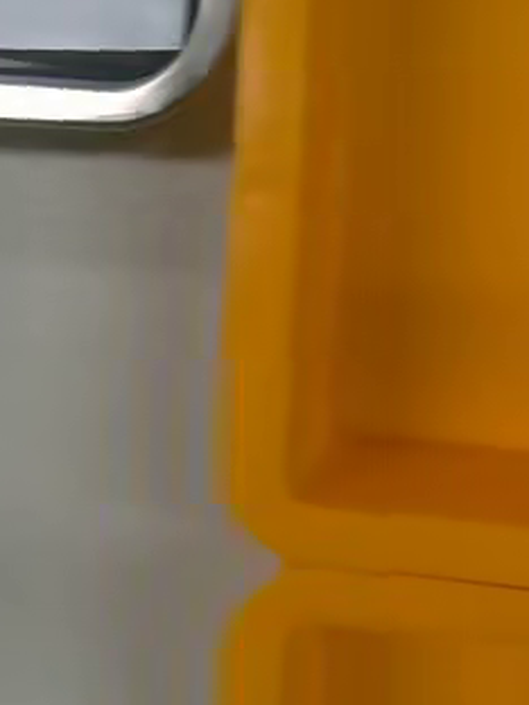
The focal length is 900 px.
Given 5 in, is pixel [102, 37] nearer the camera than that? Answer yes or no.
No
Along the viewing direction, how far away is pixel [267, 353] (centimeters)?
~21.9 cm
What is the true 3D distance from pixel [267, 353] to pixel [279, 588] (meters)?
~0.060 m
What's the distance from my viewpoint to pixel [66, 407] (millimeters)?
~301 mm
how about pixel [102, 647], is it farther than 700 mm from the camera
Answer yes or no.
No
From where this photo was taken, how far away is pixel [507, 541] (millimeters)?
~215 mm
